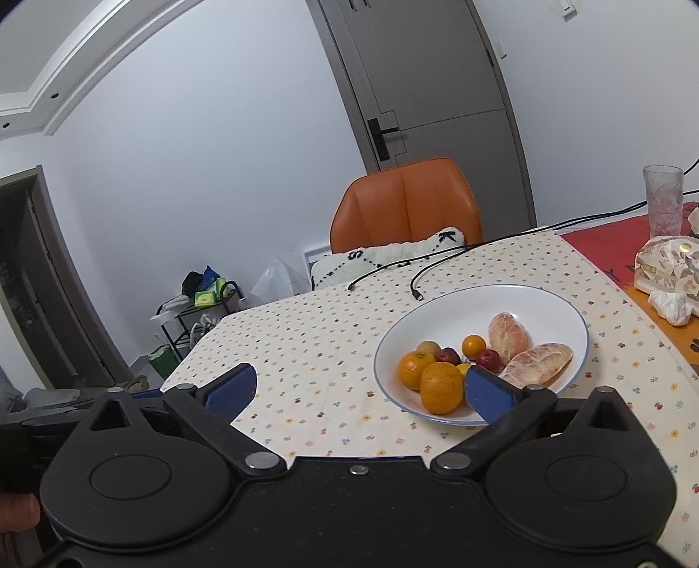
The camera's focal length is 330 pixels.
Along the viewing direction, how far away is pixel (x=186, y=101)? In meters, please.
Somewhere near 1.545 meters.
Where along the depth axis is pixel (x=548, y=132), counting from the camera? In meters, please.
Roughly 1.152 meters.
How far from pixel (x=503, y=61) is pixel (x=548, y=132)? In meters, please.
Around 0.486 meters, point to point.
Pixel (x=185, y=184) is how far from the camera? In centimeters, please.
Its depth is about 176.2 centimeters.
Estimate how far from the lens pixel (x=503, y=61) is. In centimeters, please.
Somewhere near 124.4 centimeters.
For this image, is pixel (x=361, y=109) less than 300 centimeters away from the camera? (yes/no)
Yes
